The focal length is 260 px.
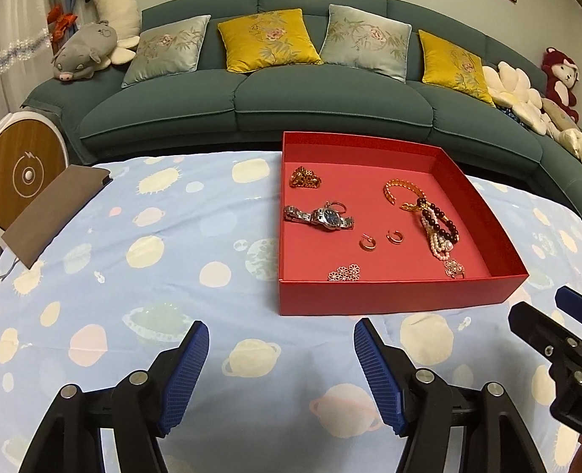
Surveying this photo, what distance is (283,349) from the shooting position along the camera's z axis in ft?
0.599

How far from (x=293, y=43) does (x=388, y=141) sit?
955 mm

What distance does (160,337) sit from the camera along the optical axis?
182 mm

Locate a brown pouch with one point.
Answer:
(55, 212)

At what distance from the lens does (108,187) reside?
13.33 inches

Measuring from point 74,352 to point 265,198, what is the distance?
0.266 m

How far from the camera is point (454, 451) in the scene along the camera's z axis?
0.381 ft

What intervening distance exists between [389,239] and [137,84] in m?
1.251

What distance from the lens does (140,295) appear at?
0.208m

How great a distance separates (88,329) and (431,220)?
1.199ft

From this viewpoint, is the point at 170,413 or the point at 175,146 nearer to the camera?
the point at 170,413

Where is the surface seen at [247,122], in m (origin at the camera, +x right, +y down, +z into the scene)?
(-0.146, -0.392, 0.831)

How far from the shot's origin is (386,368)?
77mm

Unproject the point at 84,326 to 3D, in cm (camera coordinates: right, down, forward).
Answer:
(-19.4, 8.0, 17.9)

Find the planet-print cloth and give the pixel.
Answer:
(154,271)

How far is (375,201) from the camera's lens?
311 millimetres

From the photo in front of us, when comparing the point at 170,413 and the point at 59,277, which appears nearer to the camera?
the point at 170,413

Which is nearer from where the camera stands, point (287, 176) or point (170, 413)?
point (170, 413)

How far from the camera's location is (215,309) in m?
0.204
